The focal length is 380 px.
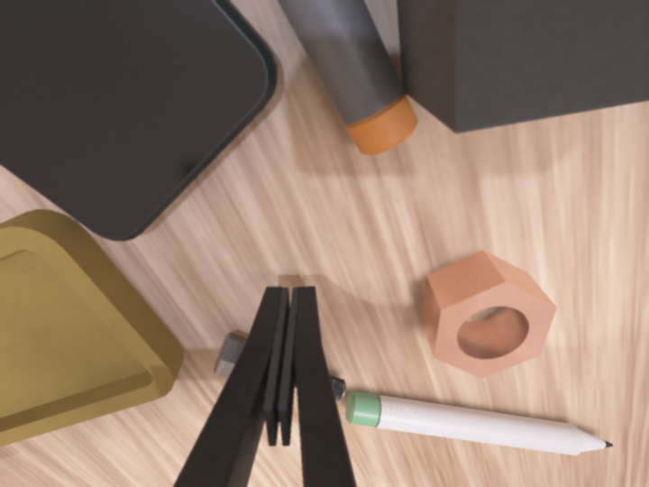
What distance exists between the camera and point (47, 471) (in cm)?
17.3

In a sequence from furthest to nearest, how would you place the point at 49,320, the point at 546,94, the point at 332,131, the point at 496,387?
the point at 496,387
the point at 49,320
the point at 332,131
the point at 546,94

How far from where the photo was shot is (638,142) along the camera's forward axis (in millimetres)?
99

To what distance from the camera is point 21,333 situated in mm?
128

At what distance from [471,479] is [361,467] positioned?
0.053 meters

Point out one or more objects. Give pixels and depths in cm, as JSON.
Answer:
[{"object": "nut", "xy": [491, 332], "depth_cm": 12.3}, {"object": "tray", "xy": [66, 336], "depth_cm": 12.8}, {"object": "marker", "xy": [468, 424], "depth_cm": 14.2}]

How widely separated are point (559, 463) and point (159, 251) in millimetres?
192

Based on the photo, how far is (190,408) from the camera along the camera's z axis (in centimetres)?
15.2

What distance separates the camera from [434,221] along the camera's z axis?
11.1 cm

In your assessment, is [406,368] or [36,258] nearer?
[36,258]

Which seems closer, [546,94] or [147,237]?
[546,94]

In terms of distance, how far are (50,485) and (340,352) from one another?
0.526ft

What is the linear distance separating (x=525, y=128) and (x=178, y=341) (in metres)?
0.127

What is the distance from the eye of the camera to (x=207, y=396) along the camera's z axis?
0.148 meters

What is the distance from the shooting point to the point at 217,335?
132 mm

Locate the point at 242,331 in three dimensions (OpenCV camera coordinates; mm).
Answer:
(-29, 31, 132)

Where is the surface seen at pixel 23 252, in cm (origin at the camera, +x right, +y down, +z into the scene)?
(-8.9, 0.3, 11.2)

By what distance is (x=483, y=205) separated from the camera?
0.355 ft
